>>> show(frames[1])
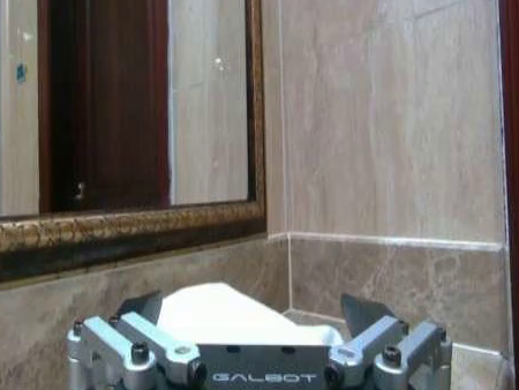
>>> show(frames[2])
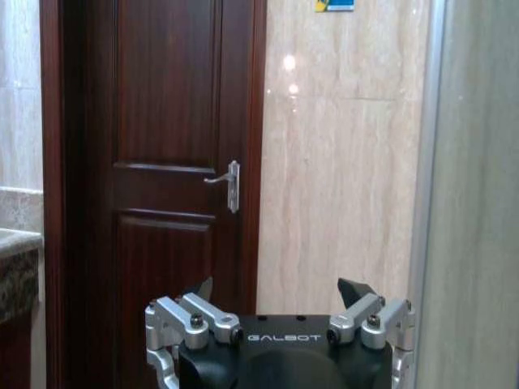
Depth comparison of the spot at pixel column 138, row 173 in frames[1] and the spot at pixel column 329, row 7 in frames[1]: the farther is the spot at pixel column 138, row 173 in frames[1].
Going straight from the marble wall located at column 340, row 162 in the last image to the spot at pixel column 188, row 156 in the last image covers 56.4 cm.
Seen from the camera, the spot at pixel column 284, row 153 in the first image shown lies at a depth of 80.2 cm.
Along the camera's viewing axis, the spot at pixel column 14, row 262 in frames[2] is 90.5 cm out.
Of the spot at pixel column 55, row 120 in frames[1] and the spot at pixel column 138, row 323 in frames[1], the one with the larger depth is the spot at pixel column 55, row 120 in frames[1].
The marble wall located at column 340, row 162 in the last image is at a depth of 85.0 cm.
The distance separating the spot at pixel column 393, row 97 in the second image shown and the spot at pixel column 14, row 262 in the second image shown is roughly 133.0 cm.
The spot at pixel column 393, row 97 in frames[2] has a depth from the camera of 82.4 cm.
